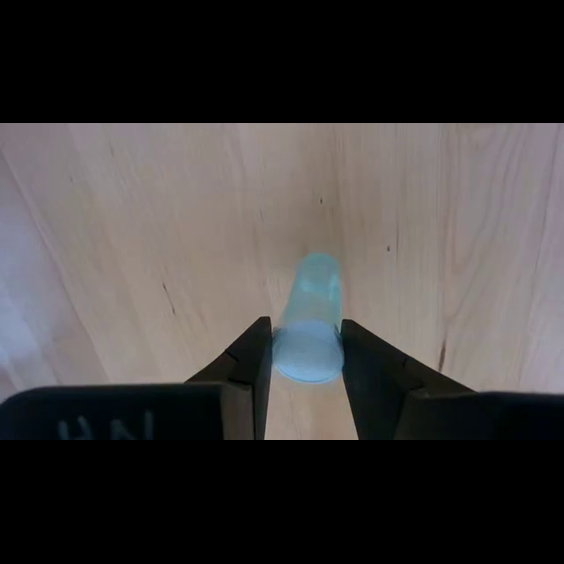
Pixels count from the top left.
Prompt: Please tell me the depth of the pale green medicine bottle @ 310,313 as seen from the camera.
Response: 0.099 m.

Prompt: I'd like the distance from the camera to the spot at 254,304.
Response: 0.176 m.

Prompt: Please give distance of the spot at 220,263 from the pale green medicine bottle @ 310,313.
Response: 0.088 m.

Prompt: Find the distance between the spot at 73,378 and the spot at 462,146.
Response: 0.304 m.

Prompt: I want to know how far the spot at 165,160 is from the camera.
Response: 0.151 m.

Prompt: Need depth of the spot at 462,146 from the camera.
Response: 0.128 m.

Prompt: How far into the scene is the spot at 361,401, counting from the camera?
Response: 0.081 m.

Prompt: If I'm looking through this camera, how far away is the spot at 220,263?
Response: 0.169 m.

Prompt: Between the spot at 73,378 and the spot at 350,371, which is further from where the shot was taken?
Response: The spot at 73,378.

